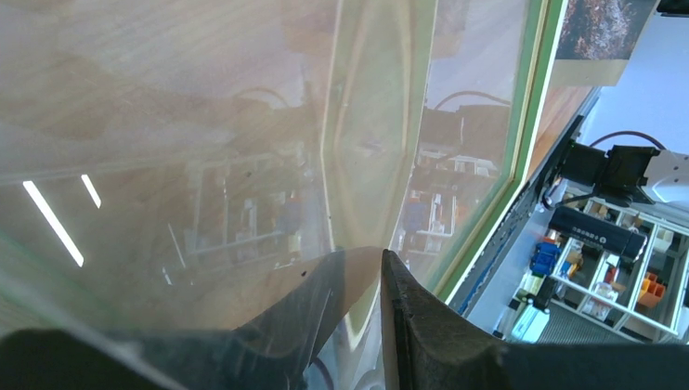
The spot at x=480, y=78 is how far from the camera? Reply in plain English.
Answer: From where the picture was taken, the spot at x=480, y=78 is about 10.0 inches away.
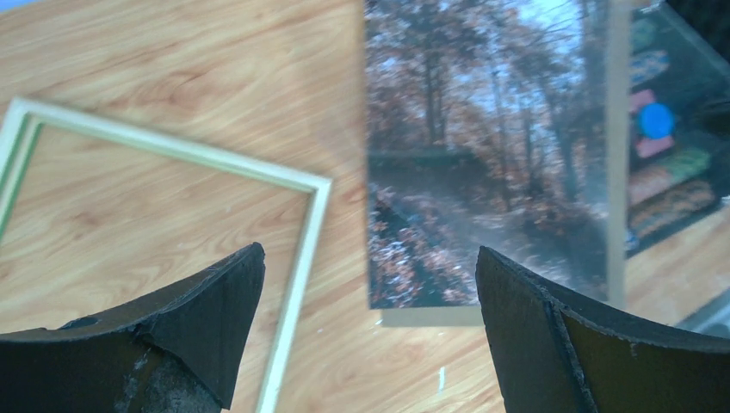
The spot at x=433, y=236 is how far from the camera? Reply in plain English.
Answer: From where the picture was taken, the spot at x=433, y=236 is about 17.7 inches away.
